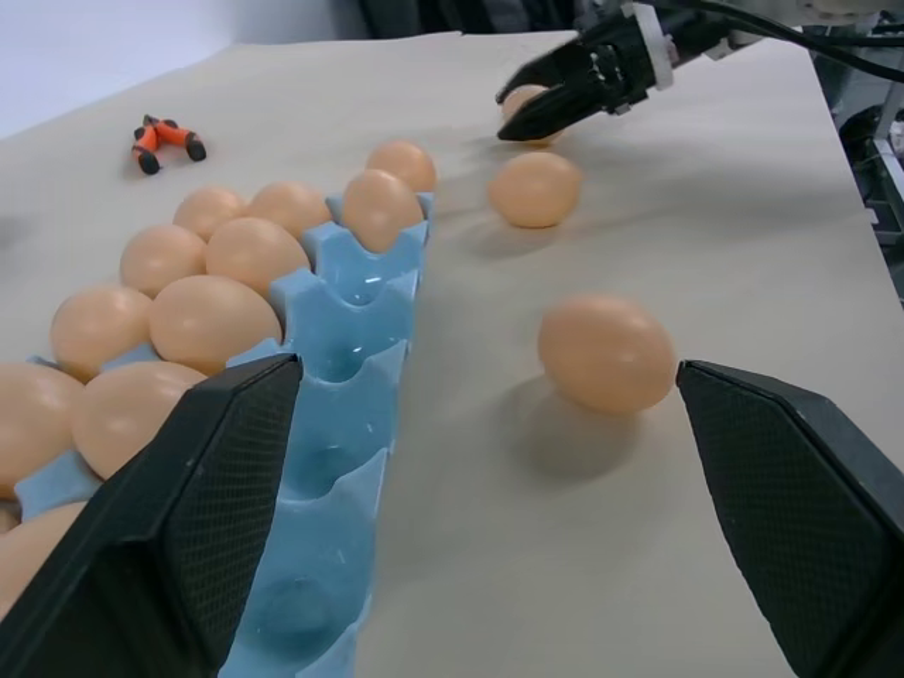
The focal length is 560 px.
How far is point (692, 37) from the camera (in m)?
0.306
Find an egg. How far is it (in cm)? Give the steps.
Pixel: (608, 353)
Edges: (538, 354), (674, 354)
Span in pixels = 674 − 538 = 136 px
Actual span ≈ 4.0 cm
Depth = focal length × actual span / span in pixels = 560 × 4.0 / 136 = 16.5 cm
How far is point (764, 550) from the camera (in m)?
0.075
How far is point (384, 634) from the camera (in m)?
0.130
